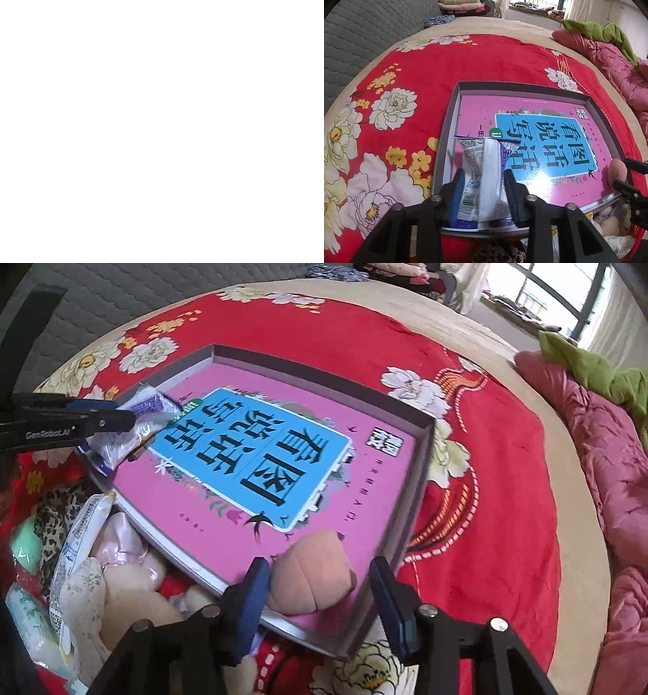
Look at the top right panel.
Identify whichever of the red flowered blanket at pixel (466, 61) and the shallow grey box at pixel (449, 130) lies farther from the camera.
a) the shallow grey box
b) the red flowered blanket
b
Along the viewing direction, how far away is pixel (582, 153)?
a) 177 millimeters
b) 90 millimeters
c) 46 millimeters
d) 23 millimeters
a
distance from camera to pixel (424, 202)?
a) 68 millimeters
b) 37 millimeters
a
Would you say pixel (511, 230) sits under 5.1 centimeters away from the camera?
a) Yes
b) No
b
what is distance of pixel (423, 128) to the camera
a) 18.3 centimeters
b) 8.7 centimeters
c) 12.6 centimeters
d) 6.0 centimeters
a
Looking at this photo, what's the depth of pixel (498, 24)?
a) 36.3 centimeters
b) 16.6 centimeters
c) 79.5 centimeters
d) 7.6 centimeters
c
